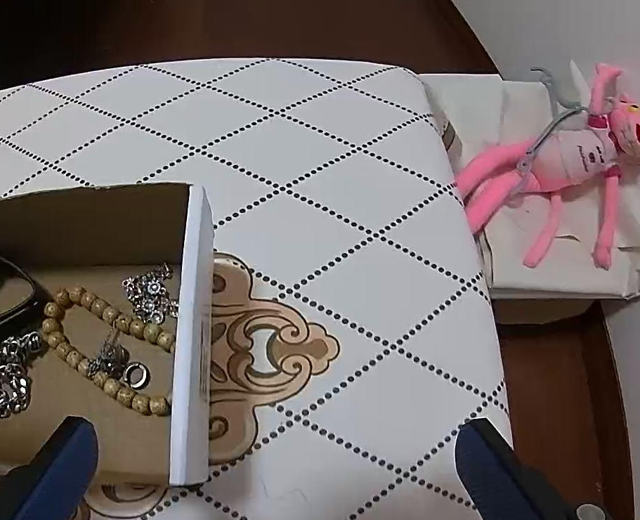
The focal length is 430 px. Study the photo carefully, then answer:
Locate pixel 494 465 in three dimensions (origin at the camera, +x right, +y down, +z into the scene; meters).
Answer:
(0.042, 0.047, 0.088)

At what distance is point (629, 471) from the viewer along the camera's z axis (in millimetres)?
556

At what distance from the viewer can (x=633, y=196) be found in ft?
1.872

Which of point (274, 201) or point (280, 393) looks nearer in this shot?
point (280, 393)

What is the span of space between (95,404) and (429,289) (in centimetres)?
19.4

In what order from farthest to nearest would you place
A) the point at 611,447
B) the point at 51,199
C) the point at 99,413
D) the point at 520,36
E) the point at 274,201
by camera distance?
the point at 520,36 > the point at 611,447 > the point at 274,201 > the point at 99,413 > the point at 51,199

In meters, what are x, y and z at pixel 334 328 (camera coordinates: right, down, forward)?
(0.008, 0.036, 0.228)

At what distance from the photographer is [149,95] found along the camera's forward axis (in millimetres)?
293

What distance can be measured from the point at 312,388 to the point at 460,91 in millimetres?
657

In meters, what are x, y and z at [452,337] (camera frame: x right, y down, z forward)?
(0.075, 0.042, 0.234)

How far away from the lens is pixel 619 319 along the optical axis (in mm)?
636

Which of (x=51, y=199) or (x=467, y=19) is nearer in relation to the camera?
(x=51, y=199)

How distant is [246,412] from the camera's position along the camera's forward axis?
202mm

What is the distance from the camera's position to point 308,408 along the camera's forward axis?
20.7 centimetres

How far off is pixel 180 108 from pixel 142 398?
203mm

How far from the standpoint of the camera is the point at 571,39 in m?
0.669

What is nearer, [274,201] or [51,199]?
[51,199]

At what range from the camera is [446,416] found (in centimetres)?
21.3

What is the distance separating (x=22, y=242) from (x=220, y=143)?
0.464 feet

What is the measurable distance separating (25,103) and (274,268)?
259mm

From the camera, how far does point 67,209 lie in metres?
0.177

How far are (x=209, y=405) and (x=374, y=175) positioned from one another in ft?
0.571

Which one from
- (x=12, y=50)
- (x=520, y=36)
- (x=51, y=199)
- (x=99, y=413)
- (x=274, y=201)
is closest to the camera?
(x=51, y=199)
